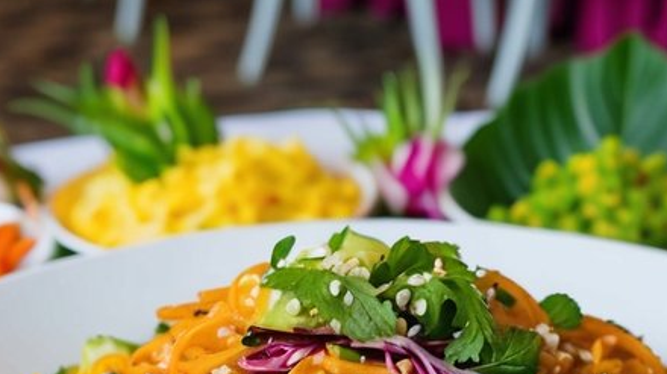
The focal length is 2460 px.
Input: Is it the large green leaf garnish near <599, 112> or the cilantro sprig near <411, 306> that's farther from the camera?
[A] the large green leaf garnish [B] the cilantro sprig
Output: [A] the large green leaf garnish
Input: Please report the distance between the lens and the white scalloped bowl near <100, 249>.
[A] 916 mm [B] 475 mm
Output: [A] 916 mm
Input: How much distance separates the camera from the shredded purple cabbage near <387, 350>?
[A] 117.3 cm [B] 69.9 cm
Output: [B] 69.9 cm
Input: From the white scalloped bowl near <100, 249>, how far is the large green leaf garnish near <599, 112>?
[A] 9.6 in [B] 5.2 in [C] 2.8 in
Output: [A] 9.6 in
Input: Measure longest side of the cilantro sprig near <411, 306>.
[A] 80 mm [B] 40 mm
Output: [A] 80 mm
